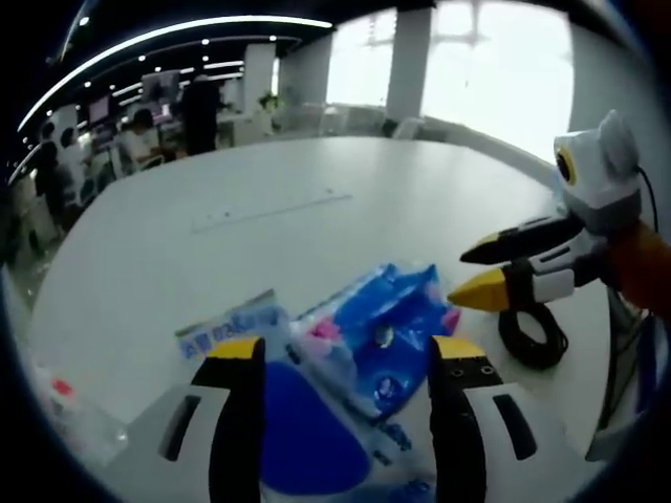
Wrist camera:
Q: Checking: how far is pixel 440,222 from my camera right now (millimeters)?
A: 370 millimeters.
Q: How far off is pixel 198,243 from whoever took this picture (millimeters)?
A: 263 millimeters.
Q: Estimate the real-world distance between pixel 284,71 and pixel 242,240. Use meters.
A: 7.038 meters.
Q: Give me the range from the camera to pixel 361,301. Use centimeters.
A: 18.9 centimeters.
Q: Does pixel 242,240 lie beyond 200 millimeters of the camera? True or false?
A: True.
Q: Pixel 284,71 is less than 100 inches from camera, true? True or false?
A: False.
